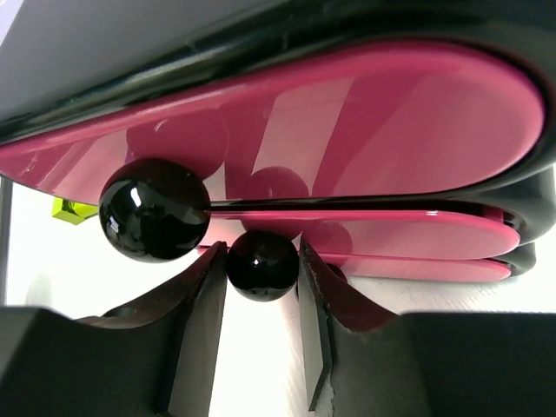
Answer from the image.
> If the photo were flipped vertically, which side would the larger-looking knob located at [155, 209] be on, right or left?
left
> If this photo were flipped left-to-right, on which side would the larger-looking knob located at [155, 209] appear, left or right?
right
> First claim: the larger-looking knob located at [155, 209] is nearer the camera than the dark round knob located at [262, 265]. Second claim: the dark round knob located at [262, 265] is nearer the camera than the larger-looking knob located at [155, 209]. Which is false, the second claim or the first claim?
the second claim
> Would the dark round knob located at [262, 265] need a longer hook than the larger-looking knob located at [155, 209] to pull it in to the camera?
yes
